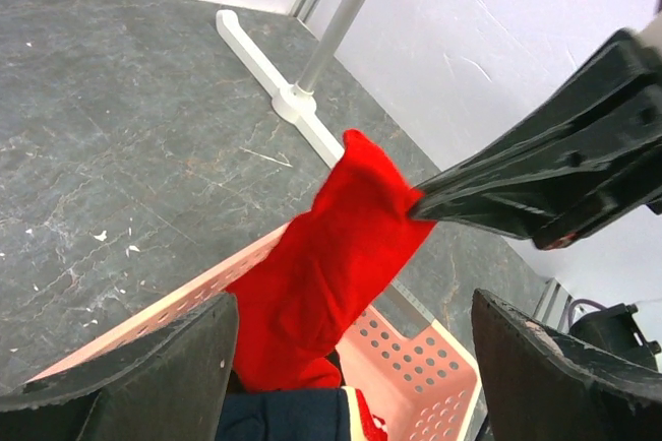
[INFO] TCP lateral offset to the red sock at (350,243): 0.002 m to the left
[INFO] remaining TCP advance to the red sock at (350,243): 0.064 m
